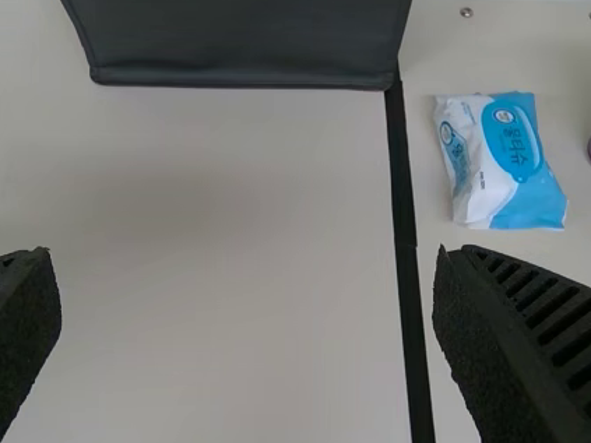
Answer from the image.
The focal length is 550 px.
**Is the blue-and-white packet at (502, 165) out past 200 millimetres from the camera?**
yes

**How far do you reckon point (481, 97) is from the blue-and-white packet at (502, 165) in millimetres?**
77 millimetres

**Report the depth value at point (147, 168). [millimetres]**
499 millimetres

